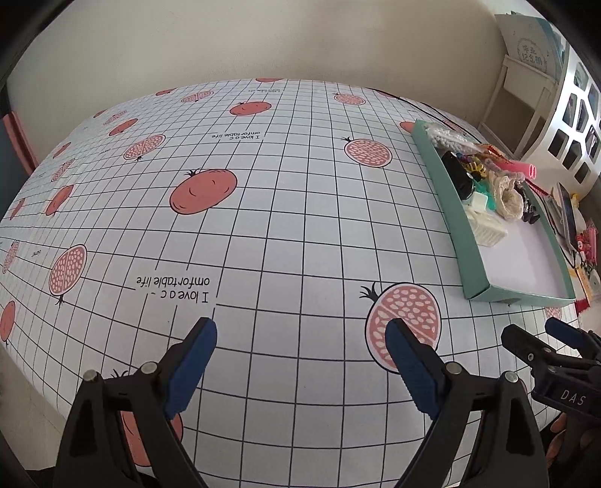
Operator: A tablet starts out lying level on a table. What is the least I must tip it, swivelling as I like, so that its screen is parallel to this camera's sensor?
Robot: 35°
